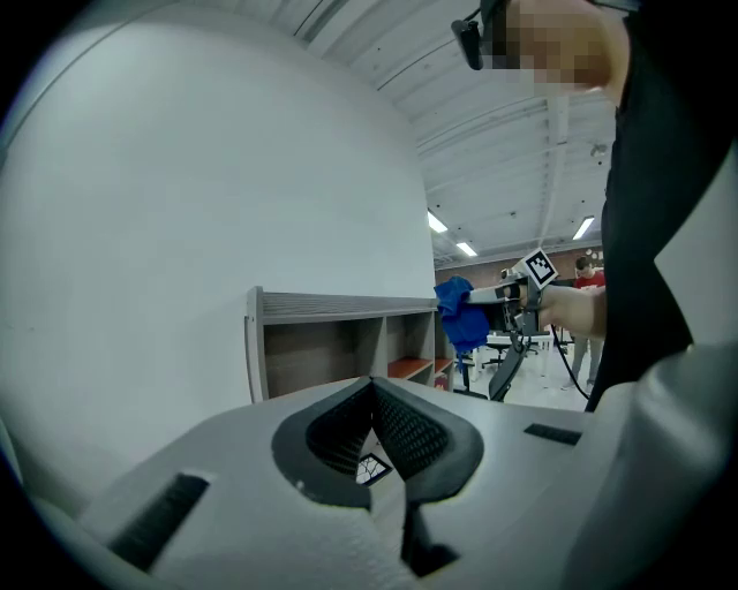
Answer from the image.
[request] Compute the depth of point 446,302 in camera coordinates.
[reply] 32.4 cm
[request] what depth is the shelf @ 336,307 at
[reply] 49.7 cm
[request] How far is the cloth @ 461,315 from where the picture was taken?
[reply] 32.4 cm
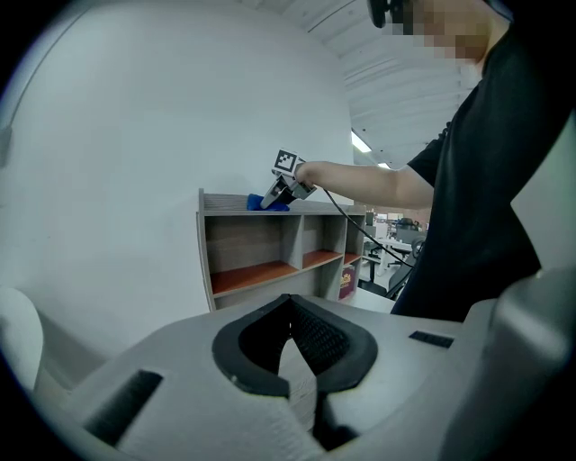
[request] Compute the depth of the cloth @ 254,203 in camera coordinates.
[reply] 42.7 cm
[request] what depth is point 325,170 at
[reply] 36.0 cm
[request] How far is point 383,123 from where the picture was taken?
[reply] 178.5 cm
